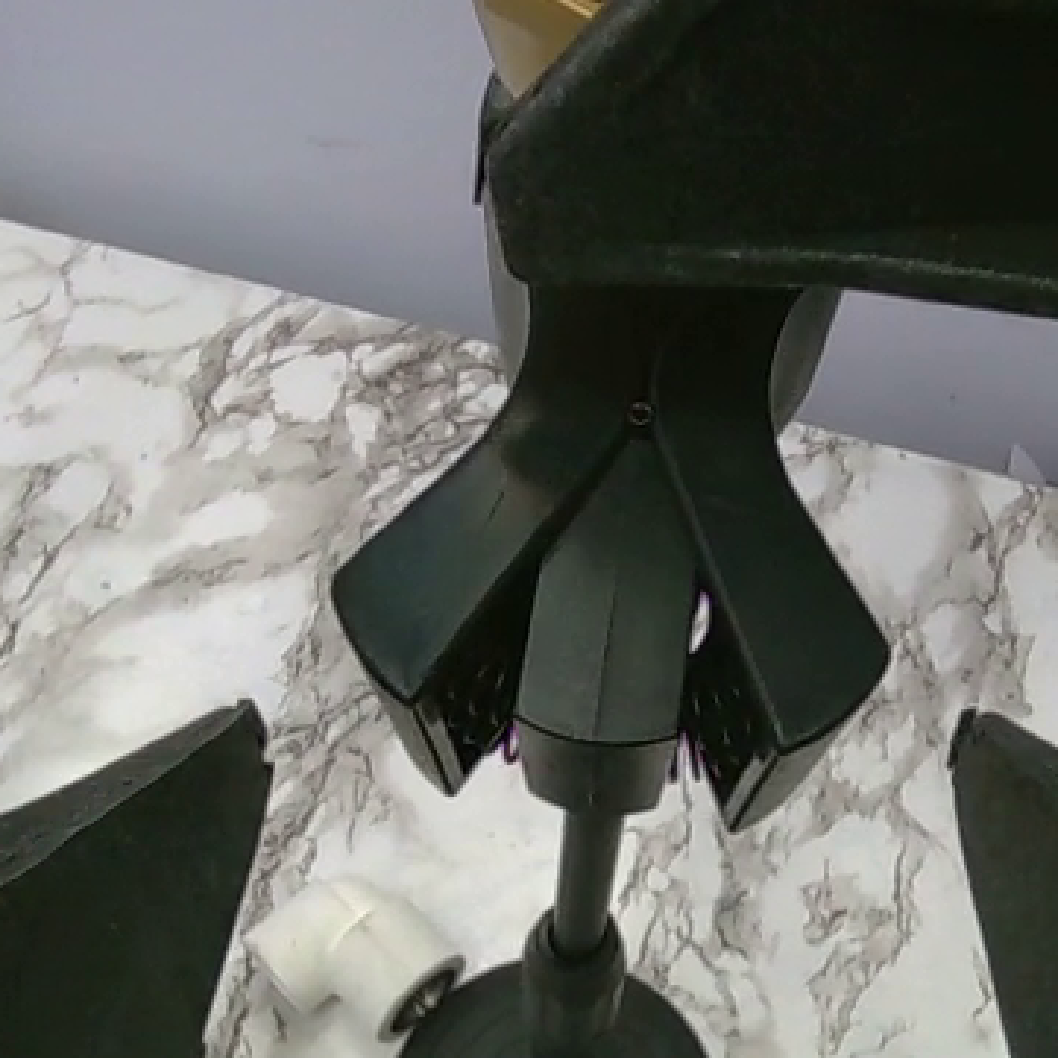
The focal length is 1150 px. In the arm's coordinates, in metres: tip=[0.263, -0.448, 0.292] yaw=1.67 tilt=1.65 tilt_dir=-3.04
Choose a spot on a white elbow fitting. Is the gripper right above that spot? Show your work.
White elbow fitting: pixel (370, 948)
Going straight down, the gripper lands at: (606, 744)
Gap right in the picture: about -0.063 m
Gap up in the picture: about 0.086 m (measured in the arm's xy plane; from this camera angle, the point appears below the landing spot)
Picture right, in the arm's axes = (cos(yaw), sin(yaw)) = (cos(1.67), sin(1.67)) = (-0.099, 0.995)
Picture up, in the arm's axes = (-sin(yaw), cos(yaw)) = (-0.995, -0.099)
Move = gap right * picture right + gap up * picture up = -0.063 * (-0.099, 0.995) + 0.086 * (-0.995, -0.099) = (-0.079, -0.071) m
New position = tip + move = (0.263, -0.448) + (-0.079, -0.071) = (0.184, -0.519) m
Length of the move = sqrt((-0.079)^2 + (-0.071)^2) = 0.106 m
Lined up (within 0.02 m)? 0.106 >= 0.02, so no
